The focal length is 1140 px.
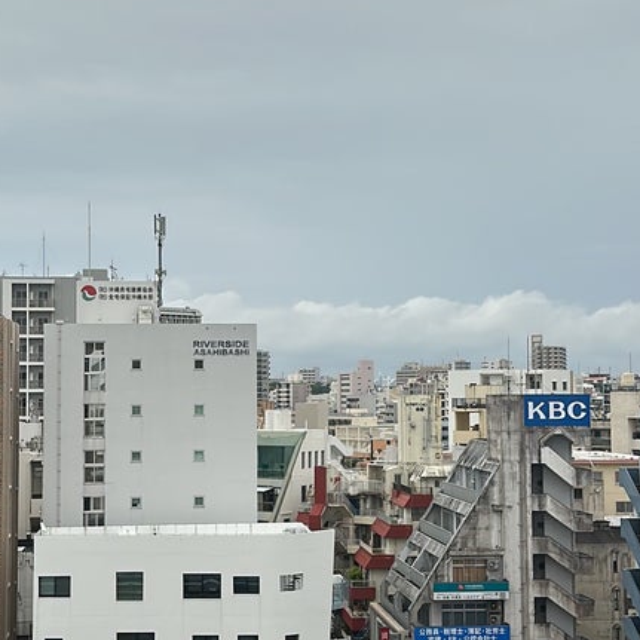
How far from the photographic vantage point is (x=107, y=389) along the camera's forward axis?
189ft

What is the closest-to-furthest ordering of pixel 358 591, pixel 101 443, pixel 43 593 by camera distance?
pixel 43 593
pixel 101 443
pixel 358 591

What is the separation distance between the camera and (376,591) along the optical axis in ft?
238

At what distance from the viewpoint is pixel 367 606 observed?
73388mm

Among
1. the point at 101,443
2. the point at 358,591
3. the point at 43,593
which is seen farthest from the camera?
the point at 358,591

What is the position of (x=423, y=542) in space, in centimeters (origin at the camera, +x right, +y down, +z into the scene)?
(590, 1266, 6485)

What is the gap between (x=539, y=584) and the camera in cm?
6166

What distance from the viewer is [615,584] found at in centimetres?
6677

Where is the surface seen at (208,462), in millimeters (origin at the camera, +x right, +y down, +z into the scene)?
(-5616, 7191, 57342)

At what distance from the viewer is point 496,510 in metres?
61.9

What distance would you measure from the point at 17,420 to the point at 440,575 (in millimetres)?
23804

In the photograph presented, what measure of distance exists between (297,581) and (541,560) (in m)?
18.4

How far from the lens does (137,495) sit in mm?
57324

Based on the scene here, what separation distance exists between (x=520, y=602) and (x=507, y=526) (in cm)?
405

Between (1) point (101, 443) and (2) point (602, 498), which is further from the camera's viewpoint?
(2) point (602, 498)

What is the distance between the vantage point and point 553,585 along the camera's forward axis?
61.6 m

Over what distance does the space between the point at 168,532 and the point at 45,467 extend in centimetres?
939

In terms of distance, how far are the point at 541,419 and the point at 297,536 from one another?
62.6 ft

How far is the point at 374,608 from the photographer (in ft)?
229

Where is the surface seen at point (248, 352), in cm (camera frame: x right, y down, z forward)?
(-362, 166, 5779)

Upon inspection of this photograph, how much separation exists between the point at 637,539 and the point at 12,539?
1222 inches

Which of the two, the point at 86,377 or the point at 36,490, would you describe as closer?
the point at 86,377

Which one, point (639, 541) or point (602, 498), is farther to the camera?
point (602, 498)
